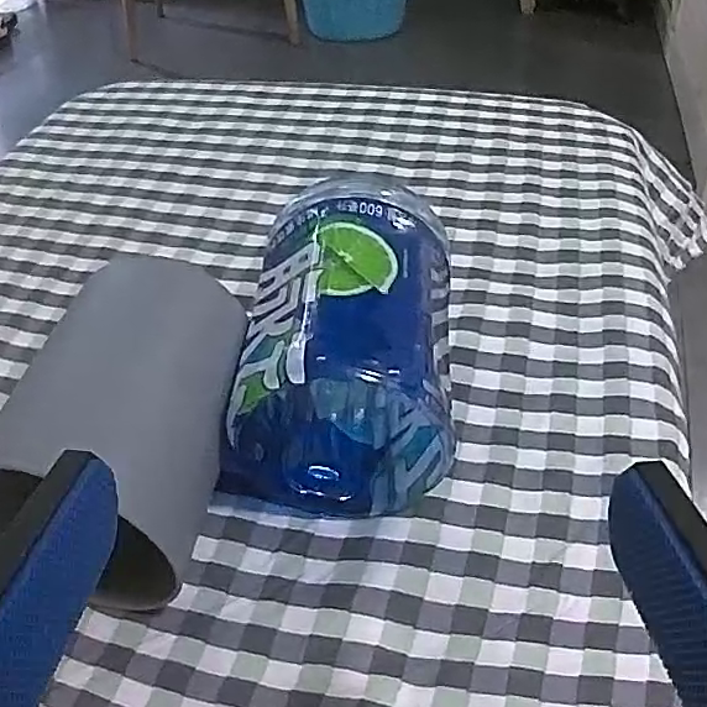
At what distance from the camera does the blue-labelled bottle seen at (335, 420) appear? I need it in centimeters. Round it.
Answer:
About 21 cm.
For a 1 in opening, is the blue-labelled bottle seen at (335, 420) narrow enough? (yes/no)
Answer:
no
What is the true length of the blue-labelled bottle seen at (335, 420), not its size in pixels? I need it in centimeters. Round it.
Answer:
12 cm, roughly.
